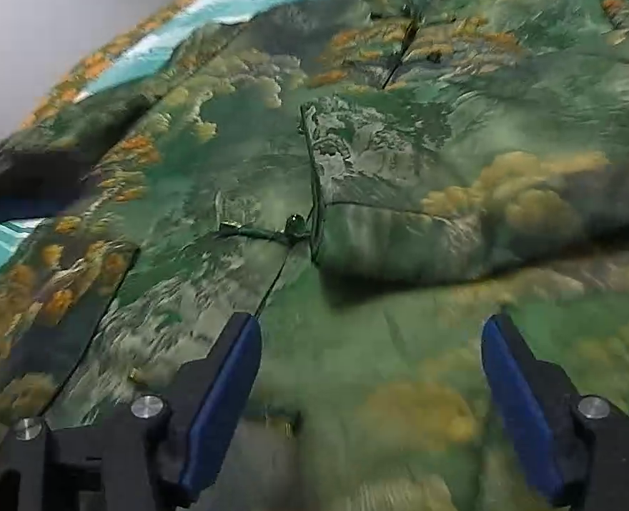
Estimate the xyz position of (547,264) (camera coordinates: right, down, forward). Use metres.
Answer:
(0.078, 0.005, 0.133)

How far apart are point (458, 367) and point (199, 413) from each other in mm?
74

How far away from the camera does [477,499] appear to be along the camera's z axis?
0.094m

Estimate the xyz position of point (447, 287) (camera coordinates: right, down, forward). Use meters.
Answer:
(0.043, 0.011, 0.140)

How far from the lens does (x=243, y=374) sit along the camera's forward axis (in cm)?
10.2

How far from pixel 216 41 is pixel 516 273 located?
41.2 cm

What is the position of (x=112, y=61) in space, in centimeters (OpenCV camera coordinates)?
(-34.7, -30.8, 62.3)

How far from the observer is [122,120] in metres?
0.334

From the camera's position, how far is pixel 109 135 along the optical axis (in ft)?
1.066

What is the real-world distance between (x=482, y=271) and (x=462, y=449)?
0.061 metres

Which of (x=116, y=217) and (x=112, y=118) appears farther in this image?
(x=112, y=118)

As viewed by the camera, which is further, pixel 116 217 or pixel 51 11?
pixel 51 11

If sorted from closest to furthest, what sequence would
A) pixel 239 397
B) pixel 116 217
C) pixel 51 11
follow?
pixel 239 397
pixel 116 217
pixel 51 11

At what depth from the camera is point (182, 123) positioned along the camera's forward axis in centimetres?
30.8

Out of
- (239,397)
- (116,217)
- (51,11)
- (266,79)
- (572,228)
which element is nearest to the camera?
(239,397)

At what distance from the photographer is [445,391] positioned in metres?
0.115

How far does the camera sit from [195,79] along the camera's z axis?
0.345m

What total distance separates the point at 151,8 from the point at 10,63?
36.86 inches

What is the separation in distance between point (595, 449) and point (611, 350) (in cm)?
6.0

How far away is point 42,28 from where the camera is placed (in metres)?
1.514

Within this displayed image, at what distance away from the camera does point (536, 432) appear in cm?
7.2

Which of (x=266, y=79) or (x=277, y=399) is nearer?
(x=277, y=399)

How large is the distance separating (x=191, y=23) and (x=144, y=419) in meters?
0.683
